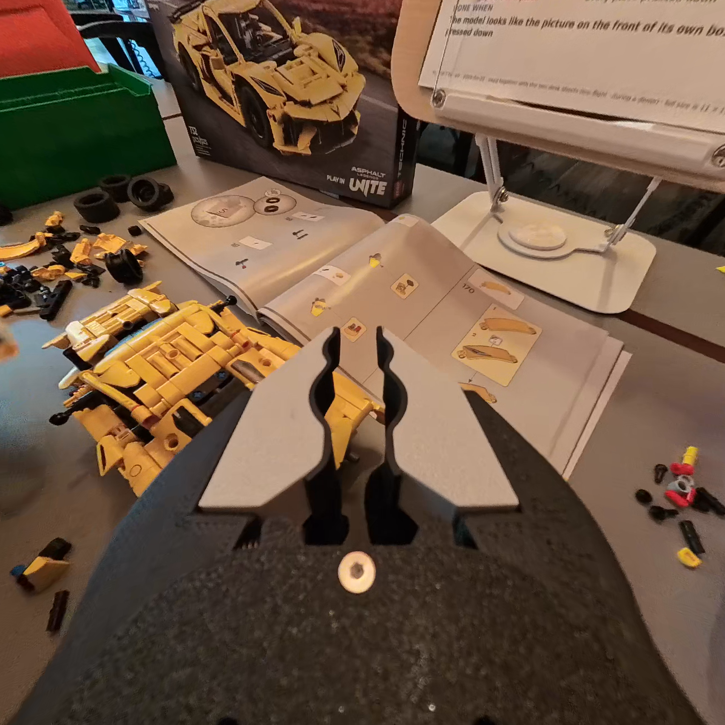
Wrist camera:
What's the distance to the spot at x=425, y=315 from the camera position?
276 mm.

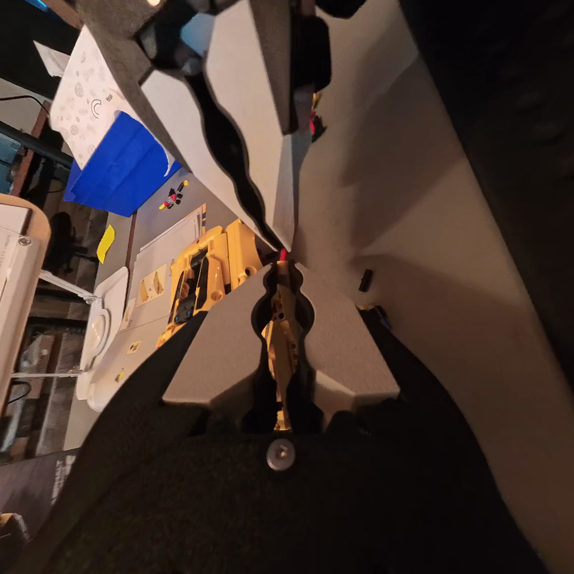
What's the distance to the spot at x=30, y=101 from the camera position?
3294 mm.

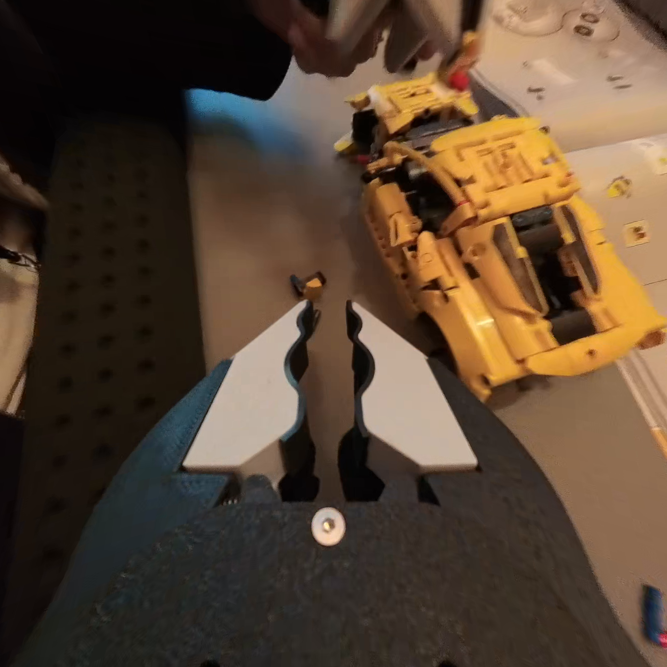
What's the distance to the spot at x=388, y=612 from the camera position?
40 mm.

